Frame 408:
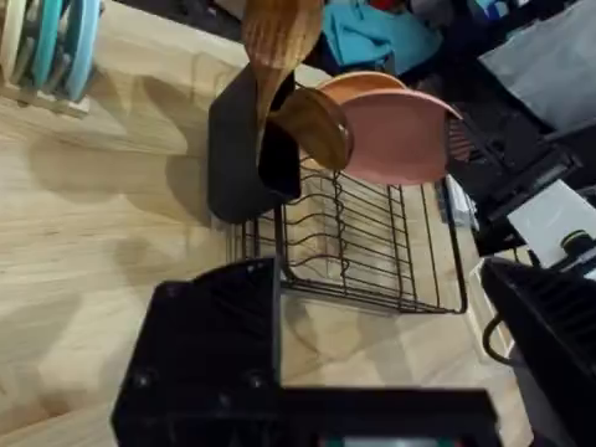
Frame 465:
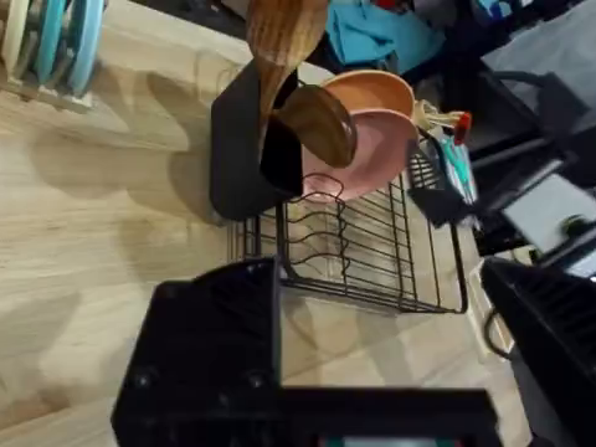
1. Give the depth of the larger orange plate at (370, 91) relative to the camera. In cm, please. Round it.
~59 centimetres
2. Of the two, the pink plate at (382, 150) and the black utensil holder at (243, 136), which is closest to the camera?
the black utensil holder
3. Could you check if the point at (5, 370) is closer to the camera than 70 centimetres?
yes
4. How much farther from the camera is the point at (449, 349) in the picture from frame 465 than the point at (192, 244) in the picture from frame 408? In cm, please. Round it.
33 centimetres
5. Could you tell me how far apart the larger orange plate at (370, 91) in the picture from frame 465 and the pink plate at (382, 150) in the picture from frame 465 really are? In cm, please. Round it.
~8 centimetres
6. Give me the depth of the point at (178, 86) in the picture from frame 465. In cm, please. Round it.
~52 centimetres
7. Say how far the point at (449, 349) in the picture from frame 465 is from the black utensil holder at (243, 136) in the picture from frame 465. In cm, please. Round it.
~59 centimetres
